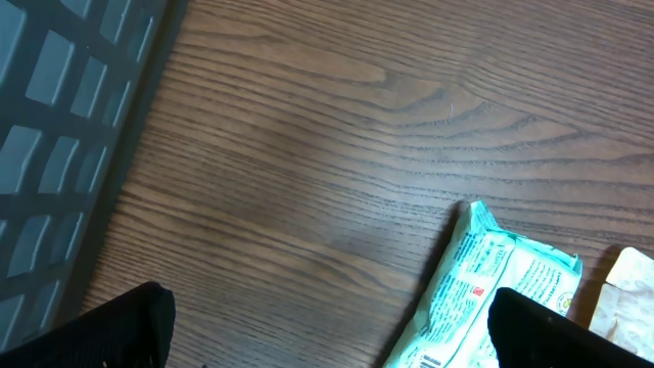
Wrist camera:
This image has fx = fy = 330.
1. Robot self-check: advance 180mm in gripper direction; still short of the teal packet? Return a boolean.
False
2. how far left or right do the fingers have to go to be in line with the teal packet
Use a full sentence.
To line the gripper up with the teal packet, it needs to move 92mm right.
